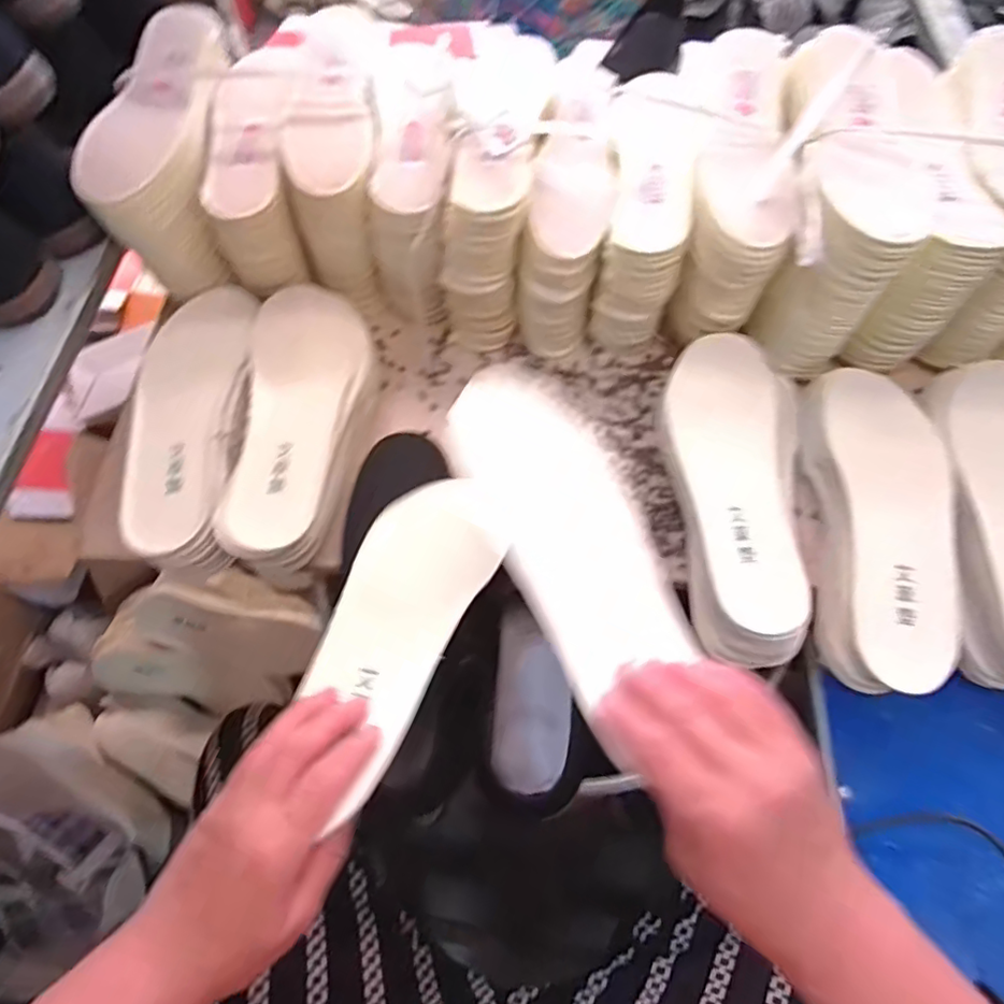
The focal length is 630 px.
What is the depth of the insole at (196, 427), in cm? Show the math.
Edge pixels: (203, 292), (171, 567)
Actual span ≈ 21.9 cm
Apparent span = √((203 - 171)² + (567 - 292)²) = 277 px
Depth = focal length × actual span / apparent span = 630 × 21.9 / 277 = 49.8 cm
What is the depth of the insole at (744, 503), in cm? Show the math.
Edge pixels: (724, 333), (746, 631)
Actual span ≈ 22.7 cm
Apparent span = √((746 - 724)² + (631 - 333)²) = 299 px
Depth = focal length × actual span / apparent span = 630 × 22.7 / 299 = 47.8 cm
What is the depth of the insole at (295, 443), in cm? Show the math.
Edge pixels: (328, 289), (271, 567)
Actual span ≈ 22.3 cm
Apparent span = √((328 - 271)² + (567 - 289)²) = 284 px
Depth = focal length × actual span / apparent span = 630 × 22.3 / 284 = 49.5 cm
